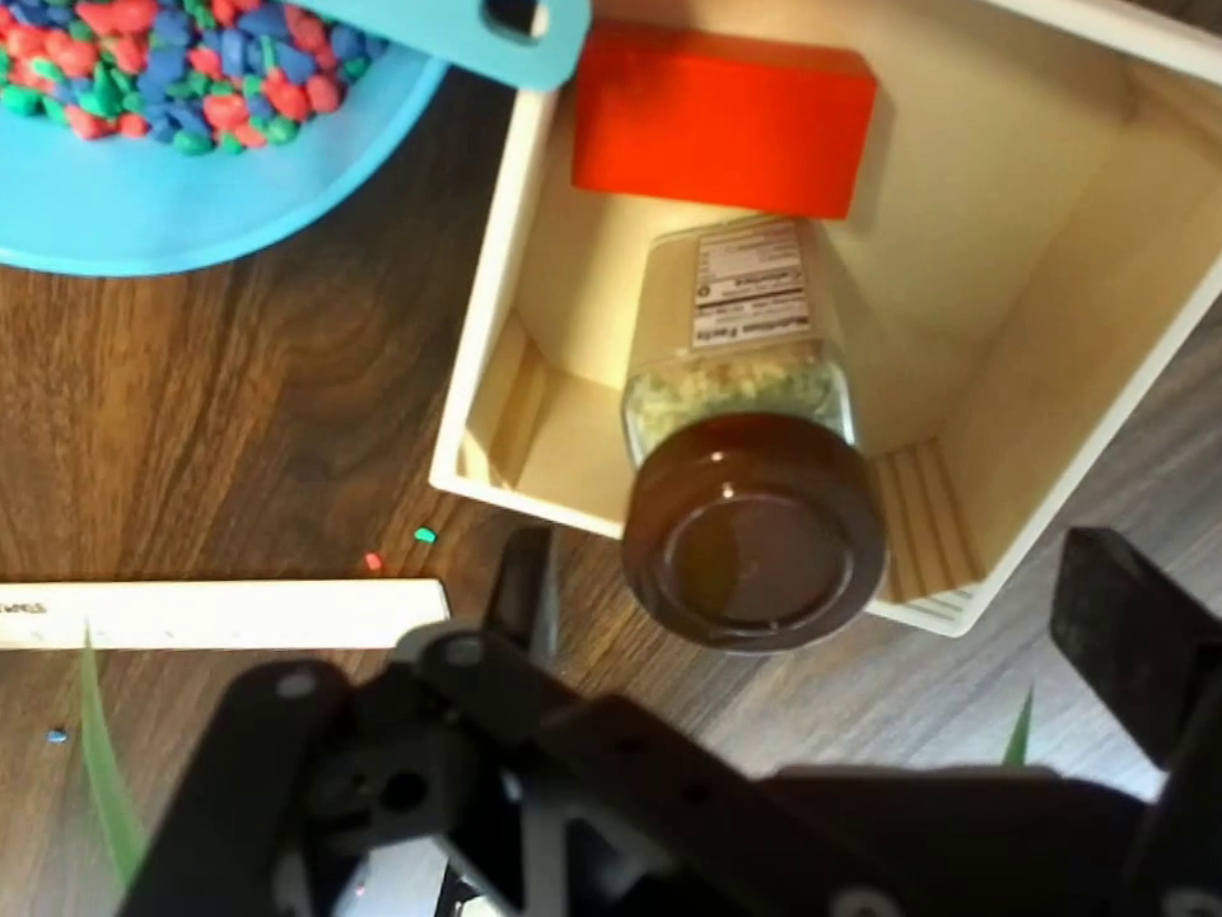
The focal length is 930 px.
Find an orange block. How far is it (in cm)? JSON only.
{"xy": [724, 122], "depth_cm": 19.3}
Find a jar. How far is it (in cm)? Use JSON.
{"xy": [744, 326], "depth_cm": 18.0}
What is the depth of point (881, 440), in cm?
26.4
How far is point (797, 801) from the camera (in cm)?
8.4
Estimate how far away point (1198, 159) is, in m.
0.180
